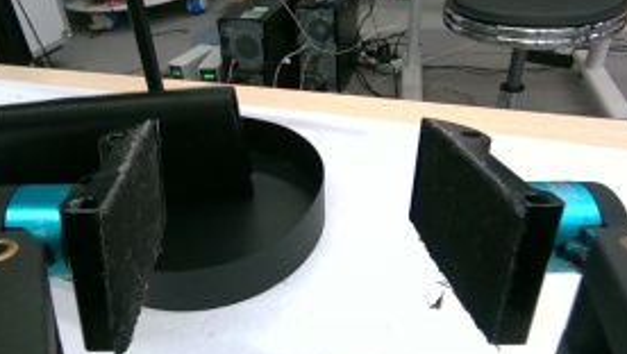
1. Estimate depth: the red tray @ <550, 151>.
I don't see the red tray anywhere in the frame.
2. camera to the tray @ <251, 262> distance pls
approx. 24.0 centimeters
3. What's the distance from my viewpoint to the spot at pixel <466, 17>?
approx. 97.5 centimeters
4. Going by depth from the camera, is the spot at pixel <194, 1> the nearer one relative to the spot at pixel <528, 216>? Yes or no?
no
